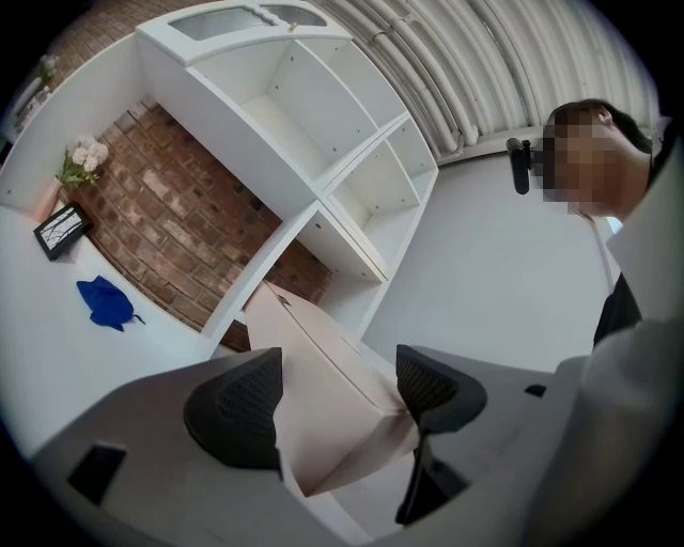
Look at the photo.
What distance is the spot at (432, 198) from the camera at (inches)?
about 40.5 in

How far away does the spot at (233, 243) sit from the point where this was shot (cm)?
about 45.1 cm

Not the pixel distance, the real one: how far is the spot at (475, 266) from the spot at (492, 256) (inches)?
about 3.5 in

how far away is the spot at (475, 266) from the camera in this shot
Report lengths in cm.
about 57.4 cm

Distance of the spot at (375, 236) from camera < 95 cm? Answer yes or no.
yes

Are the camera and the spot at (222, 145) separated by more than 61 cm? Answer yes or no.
no

